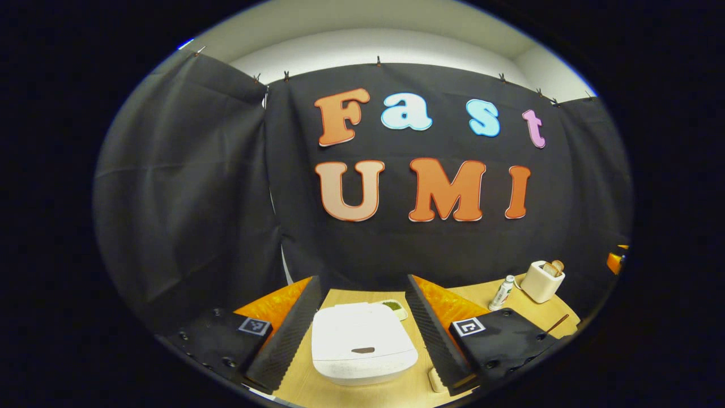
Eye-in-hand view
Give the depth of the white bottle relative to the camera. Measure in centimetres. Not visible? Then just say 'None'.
Around 47.0 cm
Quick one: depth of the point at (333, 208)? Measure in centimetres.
Around 87.1 cm
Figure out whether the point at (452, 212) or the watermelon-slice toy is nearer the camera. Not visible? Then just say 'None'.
None
